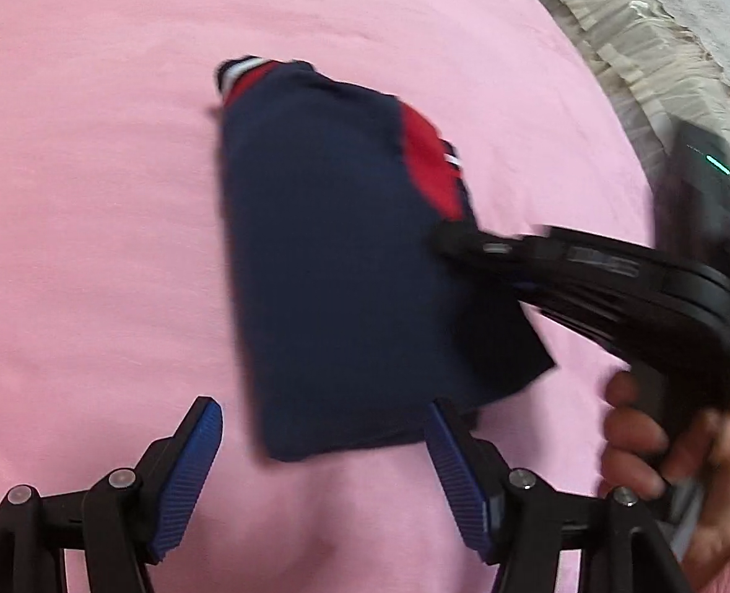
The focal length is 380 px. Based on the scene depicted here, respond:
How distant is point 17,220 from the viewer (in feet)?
0.48

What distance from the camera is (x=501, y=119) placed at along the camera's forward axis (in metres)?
0.38

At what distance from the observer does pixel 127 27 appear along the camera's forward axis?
0.21 meters

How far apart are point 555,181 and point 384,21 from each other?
26.7 cm

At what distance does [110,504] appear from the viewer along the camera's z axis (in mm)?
59

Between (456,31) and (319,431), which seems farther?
(456,31)

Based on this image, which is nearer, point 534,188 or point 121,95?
point 121,95

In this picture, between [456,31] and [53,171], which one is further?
[456,31]

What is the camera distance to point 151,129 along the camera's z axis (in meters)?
0.20

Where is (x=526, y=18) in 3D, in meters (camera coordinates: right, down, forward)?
(0.379, -0.618, 0.631)

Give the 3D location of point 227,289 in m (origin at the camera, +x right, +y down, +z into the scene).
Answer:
(-0.073, -0.004, 0.195)

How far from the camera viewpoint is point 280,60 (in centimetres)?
26.4

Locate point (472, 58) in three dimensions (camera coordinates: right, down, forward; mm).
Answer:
(145, -305, 410)

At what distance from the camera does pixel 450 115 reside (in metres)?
0.34

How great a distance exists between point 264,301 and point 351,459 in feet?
0.32

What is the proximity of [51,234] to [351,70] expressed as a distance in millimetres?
270

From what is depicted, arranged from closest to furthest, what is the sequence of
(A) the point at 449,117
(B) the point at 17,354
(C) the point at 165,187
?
(B) the point at 17,354 < (C) the point at 165,187 < (A) the point at 449,117

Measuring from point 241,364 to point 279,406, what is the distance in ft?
0.10

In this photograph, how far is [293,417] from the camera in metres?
0.17

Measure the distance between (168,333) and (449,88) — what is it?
353 mm

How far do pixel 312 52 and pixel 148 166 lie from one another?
18.3 centimetres

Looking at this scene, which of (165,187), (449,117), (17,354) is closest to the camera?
(17,354)

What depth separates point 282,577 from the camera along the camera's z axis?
0.16 metres
